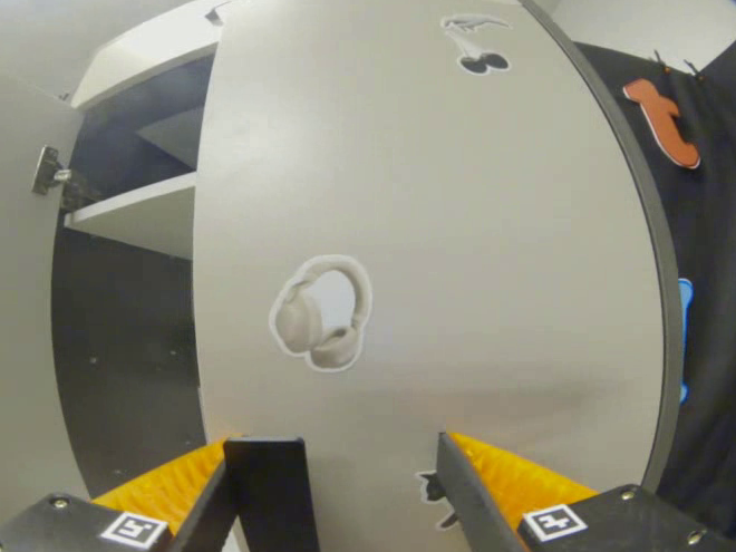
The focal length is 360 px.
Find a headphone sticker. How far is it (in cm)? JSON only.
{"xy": [331, 346], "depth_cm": 16.2}
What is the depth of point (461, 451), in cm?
12.4
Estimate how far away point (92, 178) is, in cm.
33.3
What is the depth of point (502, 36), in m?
0.176
